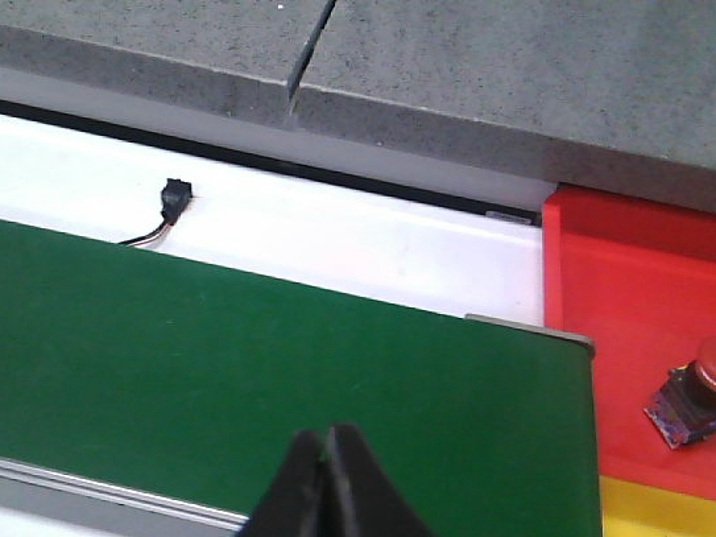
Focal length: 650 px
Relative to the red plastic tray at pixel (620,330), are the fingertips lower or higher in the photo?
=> lower
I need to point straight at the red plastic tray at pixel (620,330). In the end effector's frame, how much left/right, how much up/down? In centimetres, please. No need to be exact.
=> right 22 cm; down 12 cm
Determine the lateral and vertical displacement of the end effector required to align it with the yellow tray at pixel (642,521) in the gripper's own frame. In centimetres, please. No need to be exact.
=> right 19 cm; down 19 cm
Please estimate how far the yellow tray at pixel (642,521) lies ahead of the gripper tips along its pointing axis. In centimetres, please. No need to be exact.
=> 22 cm
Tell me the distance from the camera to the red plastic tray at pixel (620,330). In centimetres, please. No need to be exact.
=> 49 cm
